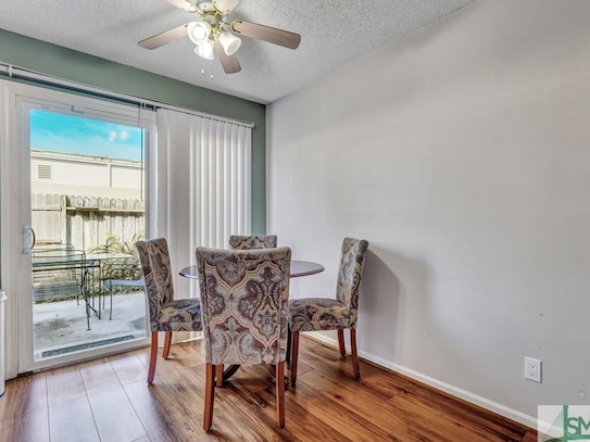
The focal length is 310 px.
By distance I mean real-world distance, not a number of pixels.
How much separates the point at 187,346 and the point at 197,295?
48 cm

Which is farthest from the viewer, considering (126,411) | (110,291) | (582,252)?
(110,291)

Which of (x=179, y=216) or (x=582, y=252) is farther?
(x=179, y=216)

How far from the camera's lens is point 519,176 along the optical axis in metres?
1.71

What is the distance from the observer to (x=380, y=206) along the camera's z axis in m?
2.45

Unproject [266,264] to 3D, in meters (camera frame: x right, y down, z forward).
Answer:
(-0.15, 0.23, 1.62)

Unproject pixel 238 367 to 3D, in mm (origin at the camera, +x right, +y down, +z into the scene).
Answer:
(-419, 1093, 2314)

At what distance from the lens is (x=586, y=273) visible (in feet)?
4.90

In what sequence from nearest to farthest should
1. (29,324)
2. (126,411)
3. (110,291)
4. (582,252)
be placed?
1. (582,252)
2. (126,411)
3. (29,324)
4. (110,291)

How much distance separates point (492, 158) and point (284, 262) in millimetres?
1380

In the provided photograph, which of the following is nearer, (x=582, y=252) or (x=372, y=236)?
(x=582, y=252)

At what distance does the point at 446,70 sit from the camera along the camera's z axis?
2050mm

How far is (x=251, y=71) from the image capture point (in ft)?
9.23

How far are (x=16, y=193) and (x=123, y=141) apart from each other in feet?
2.83

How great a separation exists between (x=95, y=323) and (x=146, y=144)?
1638 millimetres

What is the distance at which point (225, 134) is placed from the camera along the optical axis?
330 cm

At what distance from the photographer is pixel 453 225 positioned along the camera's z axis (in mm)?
2007

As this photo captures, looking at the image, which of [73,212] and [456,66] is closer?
[456,66]

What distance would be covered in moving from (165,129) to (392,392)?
285cm

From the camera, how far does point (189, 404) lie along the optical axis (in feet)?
6.28

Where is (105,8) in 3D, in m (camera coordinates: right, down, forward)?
(-1.19, -1.34, 1.99)

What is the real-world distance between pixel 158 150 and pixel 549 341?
3164mm

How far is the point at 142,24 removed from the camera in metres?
2.16
